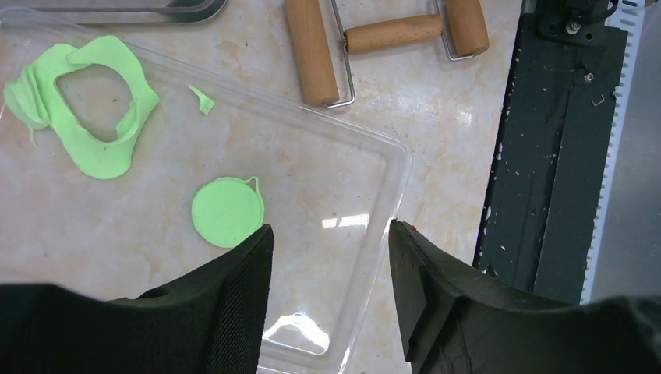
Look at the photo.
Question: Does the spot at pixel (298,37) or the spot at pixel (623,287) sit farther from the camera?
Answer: spot at pixel (623,287)

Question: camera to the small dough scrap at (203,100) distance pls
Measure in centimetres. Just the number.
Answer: 30.8

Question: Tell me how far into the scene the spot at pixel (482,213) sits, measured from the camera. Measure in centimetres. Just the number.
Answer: 34.2

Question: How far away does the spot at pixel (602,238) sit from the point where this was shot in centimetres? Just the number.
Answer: 34.9

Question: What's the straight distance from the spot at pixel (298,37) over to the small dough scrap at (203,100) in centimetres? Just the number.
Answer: 10.4

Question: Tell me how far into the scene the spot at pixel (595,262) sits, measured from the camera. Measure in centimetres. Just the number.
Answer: 34.8

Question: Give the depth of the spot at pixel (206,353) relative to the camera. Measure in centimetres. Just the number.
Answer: 6.4

